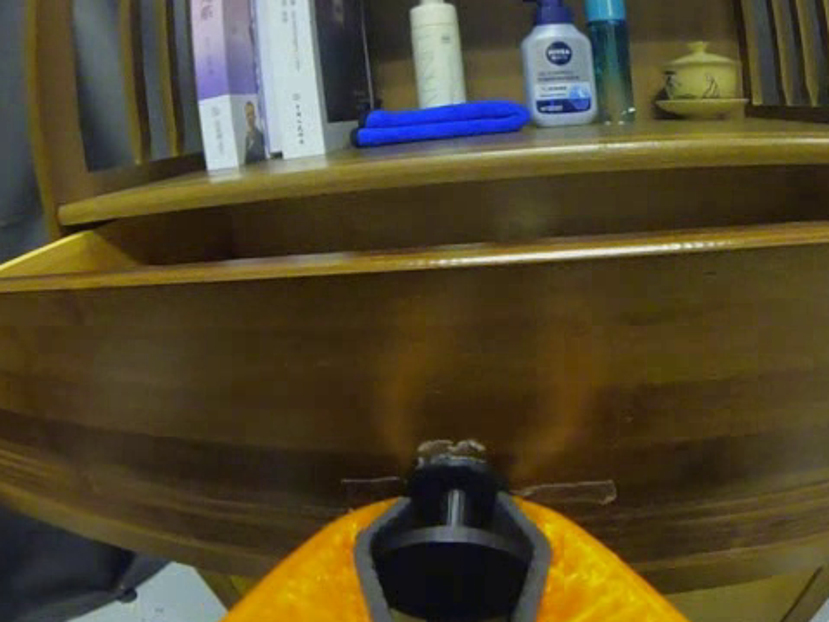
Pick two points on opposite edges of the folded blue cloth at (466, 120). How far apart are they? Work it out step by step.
Physical size: about 13.3 cm
Edge pixels: (358, 130), (528, 115)
Apparent size = sqrt((528 - 358)^2 + (130 - 115)^2) = 171 px
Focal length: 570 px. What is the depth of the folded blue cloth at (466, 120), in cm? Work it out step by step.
Depth = focal length * physical size / apparent size = 570 * 13.3 / 171 = 44.3 cm
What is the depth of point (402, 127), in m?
0.420
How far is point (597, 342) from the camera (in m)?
0.124
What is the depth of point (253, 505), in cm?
15.5
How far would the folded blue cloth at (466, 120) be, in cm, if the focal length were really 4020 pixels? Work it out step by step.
Depth = focal length * physical size / apparent size = 4020 * 13.3 / 171 = 312.7 cm
